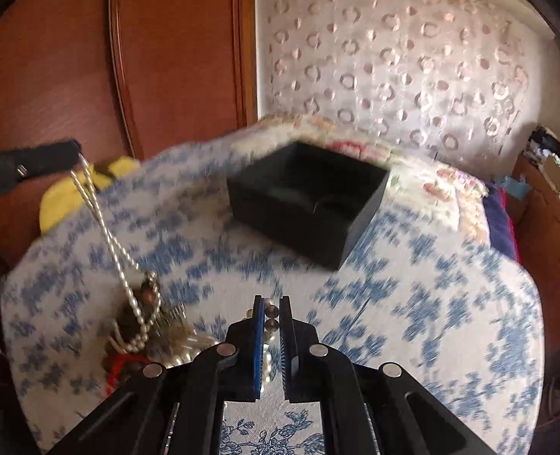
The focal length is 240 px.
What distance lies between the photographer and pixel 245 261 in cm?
21.5

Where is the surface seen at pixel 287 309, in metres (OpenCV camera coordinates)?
(0.004, 0.038, 0.107)

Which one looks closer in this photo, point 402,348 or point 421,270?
point 402,348

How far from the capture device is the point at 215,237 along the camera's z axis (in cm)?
23.9

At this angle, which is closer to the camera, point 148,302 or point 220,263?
point 148,302

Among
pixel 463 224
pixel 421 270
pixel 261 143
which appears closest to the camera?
pixel 421 270

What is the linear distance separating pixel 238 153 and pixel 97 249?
0.266 metres

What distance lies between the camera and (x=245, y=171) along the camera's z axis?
0.237 m

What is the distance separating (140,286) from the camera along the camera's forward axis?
0.190m

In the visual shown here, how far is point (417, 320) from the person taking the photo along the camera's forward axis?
0.540ft

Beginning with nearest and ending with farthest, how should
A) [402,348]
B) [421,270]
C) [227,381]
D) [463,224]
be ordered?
[227,381], [402,348], [421,270], [463,224]

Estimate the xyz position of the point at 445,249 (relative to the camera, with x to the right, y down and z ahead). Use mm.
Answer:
(194, 21, 225)

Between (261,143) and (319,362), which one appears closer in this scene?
(319,362)

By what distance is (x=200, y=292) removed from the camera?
0.188 meters

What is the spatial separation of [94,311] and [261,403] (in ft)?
0.577

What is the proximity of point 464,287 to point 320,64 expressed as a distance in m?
2.111

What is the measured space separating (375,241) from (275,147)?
931 mm

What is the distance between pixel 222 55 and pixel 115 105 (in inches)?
24.80

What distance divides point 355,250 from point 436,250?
10.1cm

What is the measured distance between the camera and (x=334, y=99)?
1828mm

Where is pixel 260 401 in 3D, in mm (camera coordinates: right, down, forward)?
(-12, 113, 124)

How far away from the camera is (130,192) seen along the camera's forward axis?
31.4 centimetres

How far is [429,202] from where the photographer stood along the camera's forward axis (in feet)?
2.622
